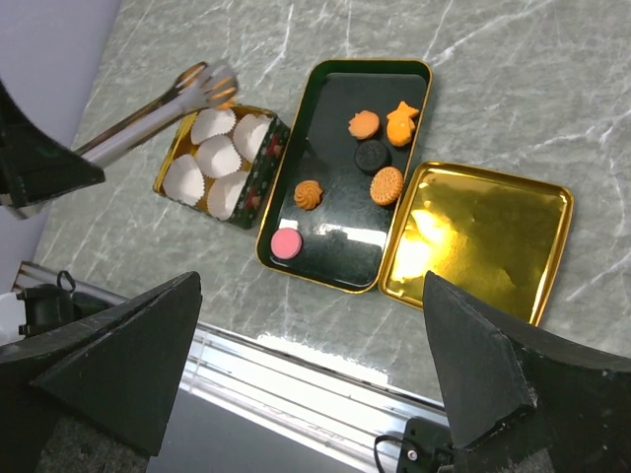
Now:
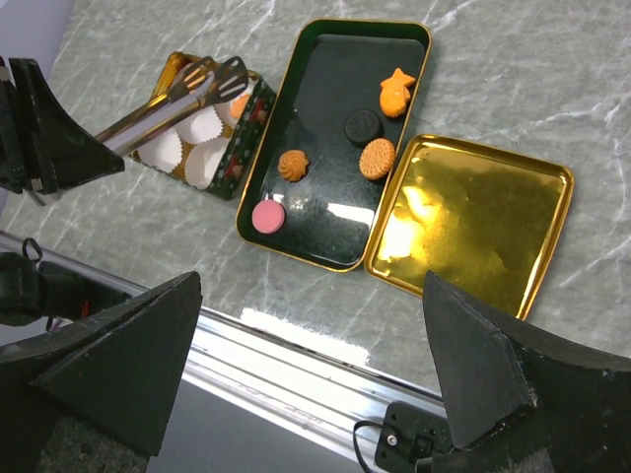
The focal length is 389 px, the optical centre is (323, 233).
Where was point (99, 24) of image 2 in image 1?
[125, 71]
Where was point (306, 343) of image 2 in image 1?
[326, 363]
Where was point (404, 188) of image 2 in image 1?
[413, 212]
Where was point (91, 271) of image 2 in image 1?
[120, 300]
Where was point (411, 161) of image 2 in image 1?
[419, 186]
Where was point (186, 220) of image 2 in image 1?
[209, 249]
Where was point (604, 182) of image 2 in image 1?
[603, 200]
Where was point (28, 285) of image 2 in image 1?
[65, 314]
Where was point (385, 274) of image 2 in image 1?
[399, 294]
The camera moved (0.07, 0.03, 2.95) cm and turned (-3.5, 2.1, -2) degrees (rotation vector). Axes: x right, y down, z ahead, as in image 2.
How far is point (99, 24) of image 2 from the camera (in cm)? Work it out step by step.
Same point in image 1: (125, 71)
Lens distortion: small
Corrected for the turn = (125, 71) rotated by (3.5, -2.1, 2) degrees = (107, 31)
Shift in x = 107 - 99 = 8 px, too small to triangulate
Depth by eye ≈ 72.1 cm
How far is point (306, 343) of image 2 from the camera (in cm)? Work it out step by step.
Same point in image 1: (326, 363)
Lens distortion: small
Corrected for the turn = (326, 363) rotated by (3.5, -2.1, 2) degrees = (308, 337)
Shift in y = 337 - 343 = -6 px, too small to triangulate
Depth by eye ≈ 46.5 cm
